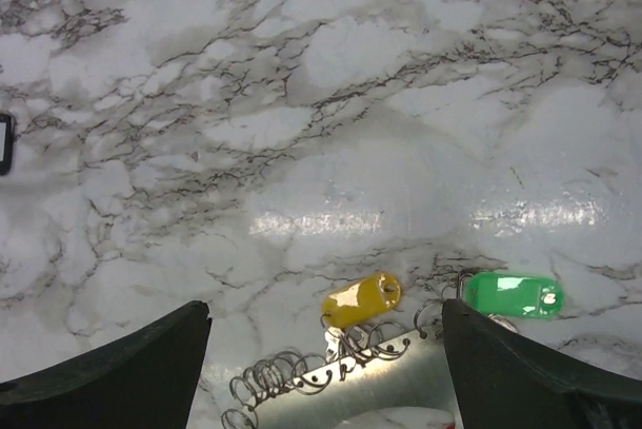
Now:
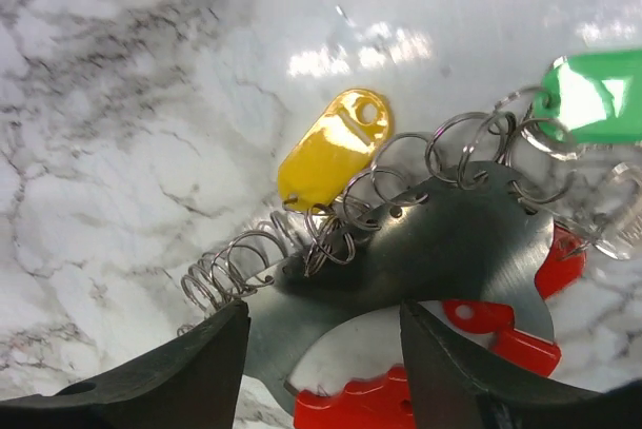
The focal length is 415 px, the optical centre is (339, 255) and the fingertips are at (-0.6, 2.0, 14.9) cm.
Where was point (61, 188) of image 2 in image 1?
[128, 267]
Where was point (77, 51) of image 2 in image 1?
[171, 186]
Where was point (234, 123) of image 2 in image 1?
[263, 232]
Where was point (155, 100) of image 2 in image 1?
[215, 216]
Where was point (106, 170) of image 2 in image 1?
[168, 256]
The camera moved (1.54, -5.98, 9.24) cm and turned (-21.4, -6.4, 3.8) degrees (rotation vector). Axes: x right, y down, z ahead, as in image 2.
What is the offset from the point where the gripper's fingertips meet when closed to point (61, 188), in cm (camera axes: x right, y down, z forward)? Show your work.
Match in image 1: (128, 267)
Lens distortion: small
Corrected for the turn = (128, 267) rotated by (21.4, 6.4, -3.8) degrees = (170, 123)
Parallax in x = 170 - 61 = 109 px
Pixels from centre = 170 - 339 = -169 px
Depth = (focal length × move right - pixels from centre × move ahead) / parallax = (415 × 1.54 - (-169) × 9.24) / 109 = (639.1 - (-1561.56)) / 109 = 2200.66 / 109 = 20.2 cm
Right of the camera ≈ -13.7 cm
Down from the camera ≈ -3.3 cm
Offset = (right, down, depth) - fingertips = (-13.7, -3.3, 20.2) - (-0.6, 2.0, 14.9) = (-13.1, -5.3, 5.3) cm
Between the fingers? no
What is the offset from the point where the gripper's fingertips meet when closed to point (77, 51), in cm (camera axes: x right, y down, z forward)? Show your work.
Match in image 1: (171, 186)
Lens distortion: small
Corrected for the turn = (171, 186) rotated by (21.4, 6.4, -3.8) degrees = (194, 26)
Parallax in x = 194 - 77 = 117 px
Pixels from centre = 194 - 339 = -145 px
Depth = (focal length × move right - pixels from centre × move ahead) / parallax = (415 × 1.54 - (-145) × 9.24) / 117 = (639.1 - (-1339.8)) / 117 = 1978.9 / 117 = 16.9 cm
Right of the camera ≈ -10.9 cm
Down from the camera ≈ -8.4 cm
Offset = (right, down, depth) - fingertips = (-10.9, -8.4, 16.9) - (-0.6, 2.0, 14.9) = (-10.3, -10.4, 2.0) cm
Between the fingers? no
